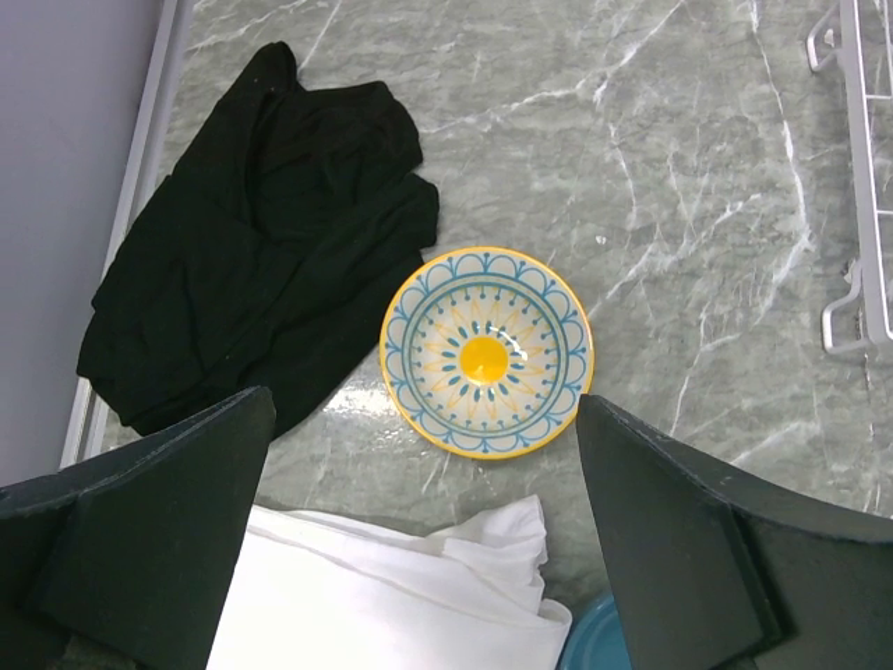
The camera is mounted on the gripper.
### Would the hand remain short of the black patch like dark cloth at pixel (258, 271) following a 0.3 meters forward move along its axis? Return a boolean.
False

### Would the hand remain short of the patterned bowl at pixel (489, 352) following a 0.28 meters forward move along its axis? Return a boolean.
False

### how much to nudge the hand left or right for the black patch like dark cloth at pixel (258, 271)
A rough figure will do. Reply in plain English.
The off-center distance of the black patch like dark cloth at pixel (258, 271) from the gripper centerline is 0.12 meters left.

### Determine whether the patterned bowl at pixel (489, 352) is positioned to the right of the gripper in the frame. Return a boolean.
True

